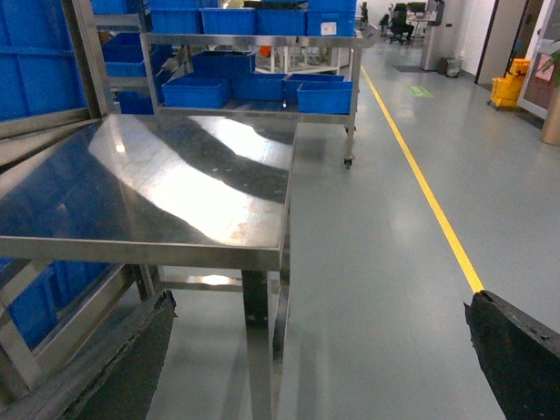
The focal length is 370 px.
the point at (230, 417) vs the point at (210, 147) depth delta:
9.5 in
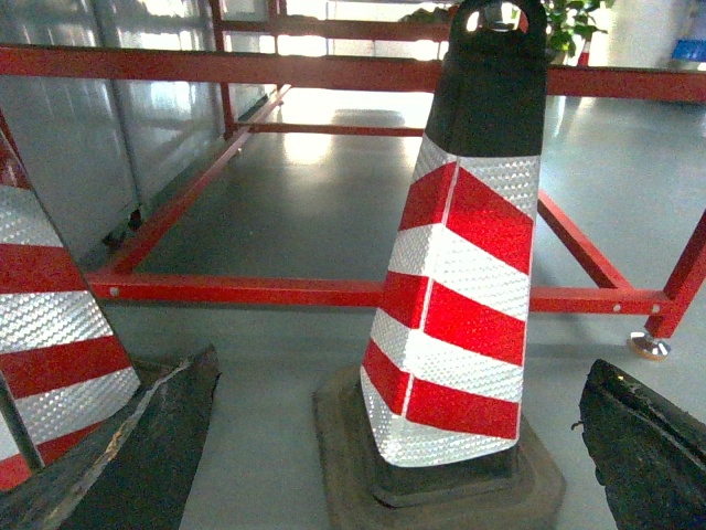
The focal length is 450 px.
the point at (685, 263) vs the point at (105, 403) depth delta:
12.5 in
